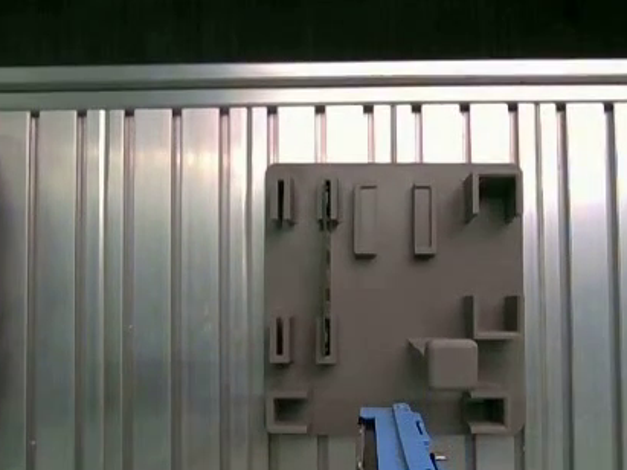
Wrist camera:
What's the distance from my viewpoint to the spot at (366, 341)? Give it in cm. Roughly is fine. 47
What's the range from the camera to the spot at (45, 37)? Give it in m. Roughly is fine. 1.42
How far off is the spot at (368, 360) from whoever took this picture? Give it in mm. 470
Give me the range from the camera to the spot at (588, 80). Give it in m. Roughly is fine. 0.49
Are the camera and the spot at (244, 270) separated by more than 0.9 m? No.
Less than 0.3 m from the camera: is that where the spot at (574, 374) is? No.
